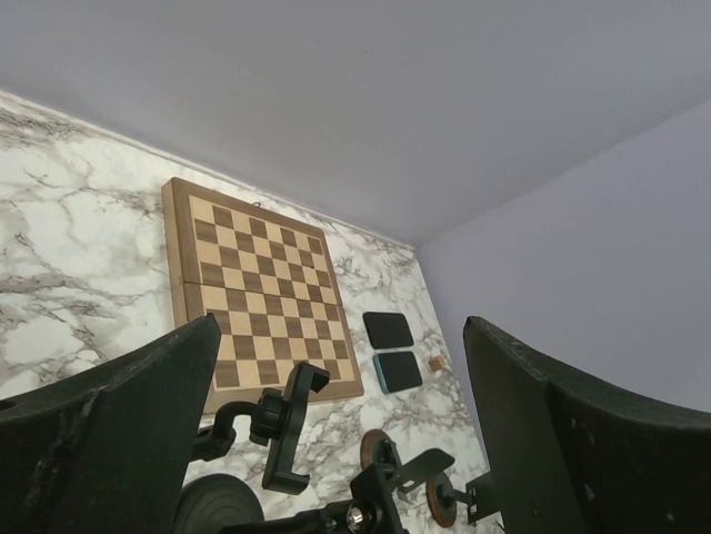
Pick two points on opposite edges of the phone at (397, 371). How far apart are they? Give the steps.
Actual span ≈ 6.8 cm
Opposite edges: (393, 353), (402, 390)
Span in the image = √((402 − 393)² + (390 − 353)²) = 38 px
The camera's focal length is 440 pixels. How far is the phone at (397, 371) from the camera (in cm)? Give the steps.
Distance = focal length × actual span ÷ span in the image = 440 × 6.8 ÷ 38 = 78.7 cm
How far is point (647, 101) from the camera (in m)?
0.793
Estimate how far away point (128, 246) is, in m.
0.468
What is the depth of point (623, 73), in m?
0.698
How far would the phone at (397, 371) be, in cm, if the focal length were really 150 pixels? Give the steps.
Distance = focal length × actual span ÷ span in the image = 150 × 6.8 ÷ 38 = 26.8 cm
